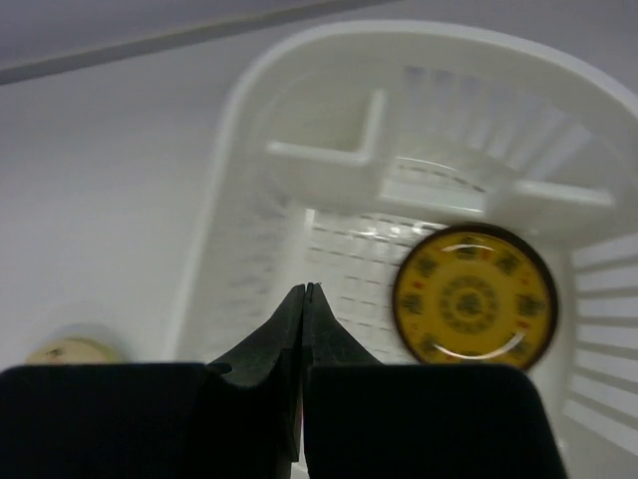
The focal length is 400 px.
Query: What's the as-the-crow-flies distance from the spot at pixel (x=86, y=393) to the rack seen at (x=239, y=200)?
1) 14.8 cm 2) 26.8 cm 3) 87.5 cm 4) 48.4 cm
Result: 2
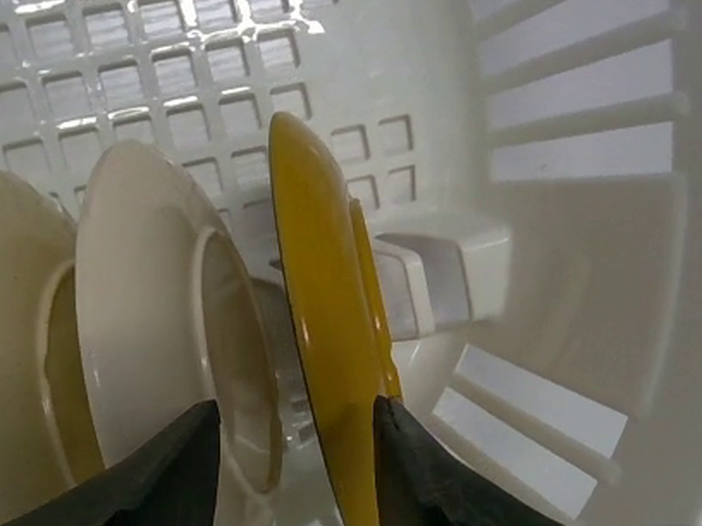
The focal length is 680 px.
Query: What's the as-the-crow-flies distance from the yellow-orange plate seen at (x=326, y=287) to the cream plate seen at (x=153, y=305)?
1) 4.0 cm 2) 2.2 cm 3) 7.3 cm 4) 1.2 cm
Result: 1
